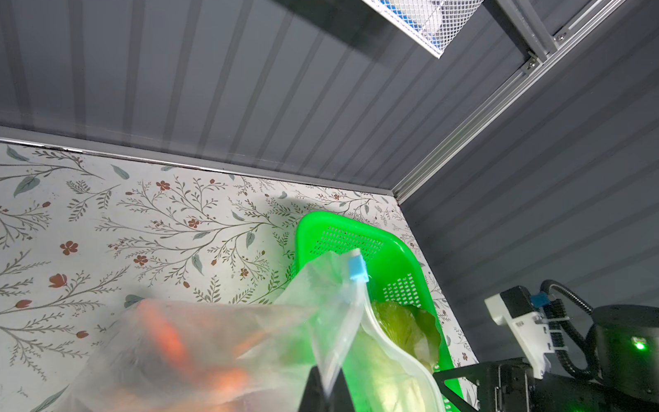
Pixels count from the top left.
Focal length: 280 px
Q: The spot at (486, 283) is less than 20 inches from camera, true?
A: no
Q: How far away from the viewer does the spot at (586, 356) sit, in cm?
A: 26.9 centimeters
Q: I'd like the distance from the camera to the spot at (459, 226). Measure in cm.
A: 73.9 centimeters
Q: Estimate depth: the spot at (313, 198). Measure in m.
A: 0.625 meters
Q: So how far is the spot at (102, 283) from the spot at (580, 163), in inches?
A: 32.4 inches
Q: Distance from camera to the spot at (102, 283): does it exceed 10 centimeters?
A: yes
